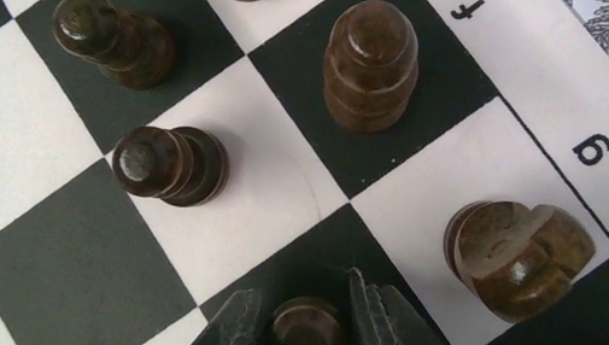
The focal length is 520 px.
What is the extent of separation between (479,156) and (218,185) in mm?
52

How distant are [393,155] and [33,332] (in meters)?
0.083

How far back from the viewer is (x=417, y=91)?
0.341 feet

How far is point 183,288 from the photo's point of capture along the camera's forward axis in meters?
0.107

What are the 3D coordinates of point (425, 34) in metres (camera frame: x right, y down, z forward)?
(0.025, -0.028, 0.104)

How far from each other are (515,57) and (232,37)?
0.058 meters

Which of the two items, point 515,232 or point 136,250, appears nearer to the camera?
point 515,232

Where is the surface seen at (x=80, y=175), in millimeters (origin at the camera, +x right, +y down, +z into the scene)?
(-48, 0, 111)

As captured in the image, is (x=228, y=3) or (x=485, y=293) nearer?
(x=485, y=293)

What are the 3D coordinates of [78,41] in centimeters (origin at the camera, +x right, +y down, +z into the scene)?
(-3.7, -2.2, 8.4)

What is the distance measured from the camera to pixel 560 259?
0.066 meters

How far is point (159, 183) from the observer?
0.084 metres

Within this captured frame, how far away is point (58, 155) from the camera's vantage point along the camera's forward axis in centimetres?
11.1

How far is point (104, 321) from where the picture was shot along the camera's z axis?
10.9cm

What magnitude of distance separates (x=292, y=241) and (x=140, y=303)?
0.034 metres

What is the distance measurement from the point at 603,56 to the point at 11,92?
4.90 inches

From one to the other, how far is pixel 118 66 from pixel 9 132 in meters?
0.035

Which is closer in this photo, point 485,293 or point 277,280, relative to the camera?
point 485,293

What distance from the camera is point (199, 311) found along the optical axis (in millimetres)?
107

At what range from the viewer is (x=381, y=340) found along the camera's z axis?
2.99 inches

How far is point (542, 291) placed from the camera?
0.213ft
